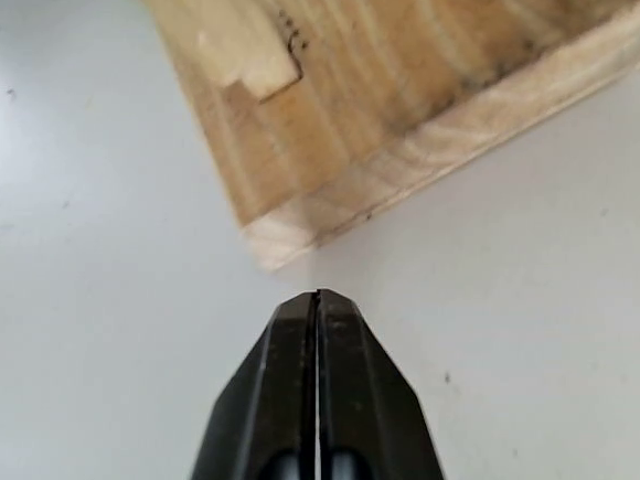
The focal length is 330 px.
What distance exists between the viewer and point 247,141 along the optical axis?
0.12m

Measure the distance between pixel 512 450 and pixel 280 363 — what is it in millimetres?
69

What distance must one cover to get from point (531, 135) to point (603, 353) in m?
0.07

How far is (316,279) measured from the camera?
10.5cm

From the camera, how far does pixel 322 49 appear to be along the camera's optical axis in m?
0.12

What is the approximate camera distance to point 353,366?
62 millimetres

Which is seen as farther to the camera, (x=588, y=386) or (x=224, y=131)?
(x=224, y=131)

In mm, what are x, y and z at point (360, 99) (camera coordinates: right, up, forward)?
(13, 45, 111)

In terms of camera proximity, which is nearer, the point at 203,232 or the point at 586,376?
the point at 586,376

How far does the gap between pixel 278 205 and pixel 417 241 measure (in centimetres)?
4.4

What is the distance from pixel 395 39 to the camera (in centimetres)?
11.5

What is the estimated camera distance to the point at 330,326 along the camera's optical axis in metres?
0.07

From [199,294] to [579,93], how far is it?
137 mm

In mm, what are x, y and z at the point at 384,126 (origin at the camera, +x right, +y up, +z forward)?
(20, 34, 105)

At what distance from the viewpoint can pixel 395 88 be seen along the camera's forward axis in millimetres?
109

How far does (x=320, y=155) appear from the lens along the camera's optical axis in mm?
106

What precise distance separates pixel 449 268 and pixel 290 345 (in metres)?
0.06

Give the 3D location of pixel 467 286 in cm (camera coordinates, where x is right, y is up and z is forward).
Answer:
(4.4, -1.4, 9.7)

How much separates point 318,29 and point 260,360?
11.5 centimetres

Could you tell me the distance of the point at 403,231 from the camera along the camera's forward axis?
0.345 feet
